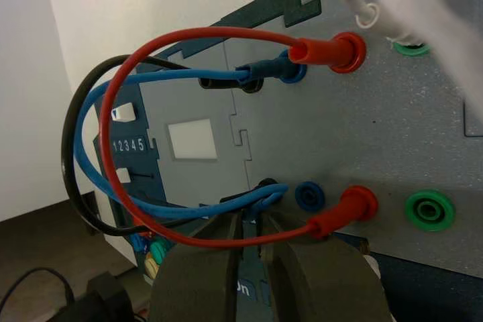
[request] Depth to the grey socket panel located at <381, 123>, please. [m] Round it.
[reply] About 0.10 m.
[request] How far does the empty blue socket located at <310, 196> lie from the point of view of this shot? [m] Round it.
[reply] Its depth is about 0.13 m.
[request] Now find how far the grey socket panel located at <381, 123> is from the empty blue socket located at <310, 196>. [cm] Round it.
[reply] Close to 4 cm.
